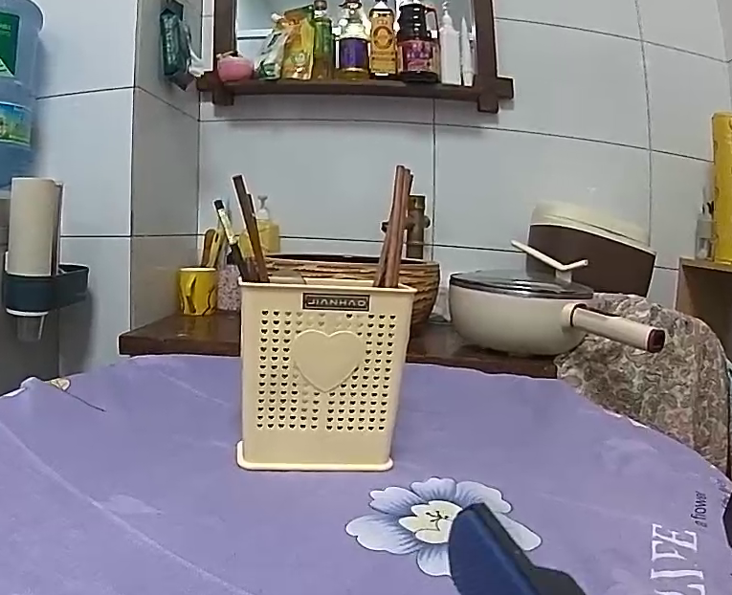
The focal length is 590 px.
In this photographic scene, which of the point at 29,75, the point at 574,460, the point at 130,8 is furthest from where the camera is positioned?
the point at 130,8

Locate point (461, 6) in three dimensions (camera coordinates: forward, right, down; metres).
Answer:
(1.377, 0.285, -0.738)

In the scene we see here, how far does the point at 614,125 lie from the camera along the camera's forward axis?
1390 millimetres

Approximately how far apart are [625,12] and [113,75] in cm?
129.6

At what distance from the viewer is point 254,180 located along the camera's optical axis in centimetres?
143.0

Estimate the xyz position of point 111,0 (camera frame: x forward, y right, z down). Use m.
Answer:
(0.999, -0.471, -0.615)

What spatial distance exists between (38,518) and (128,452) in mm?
136

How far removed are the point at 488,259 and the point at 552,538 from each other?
1107mm

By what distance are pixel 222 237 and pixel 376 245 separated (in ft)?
1.225

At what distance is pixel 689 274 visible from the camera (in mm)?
1397

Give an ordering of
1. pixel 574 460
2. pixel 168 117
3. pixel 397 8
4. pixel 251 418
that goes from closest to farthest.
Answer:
pixel 251 418 → pixel 574 460 → pixel 168 117 → pixel 397 8

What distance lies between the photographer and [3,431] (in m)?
0.454

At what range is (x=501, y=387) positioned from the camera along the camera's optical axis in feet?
2.464

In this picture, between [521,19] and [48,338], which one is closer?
[48,338]

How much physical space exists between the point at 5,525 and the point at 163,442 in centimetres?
19.2

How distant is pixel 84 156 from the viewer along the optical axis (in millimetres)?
1033

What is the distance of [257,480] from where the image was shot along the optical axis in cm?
43.7

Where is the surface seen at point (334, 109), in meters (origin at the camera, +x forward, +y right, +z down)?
(1.407, -0.062, -0.463)

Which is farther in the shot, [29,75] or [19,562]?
[29,75]

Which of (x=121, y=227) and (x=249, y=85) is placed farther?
(x=249, y=85)

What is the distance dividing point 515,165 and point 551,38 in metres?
0.361

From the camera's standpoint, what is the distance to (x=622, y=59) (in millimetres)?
1367

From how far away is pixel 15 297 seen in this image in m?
0.838
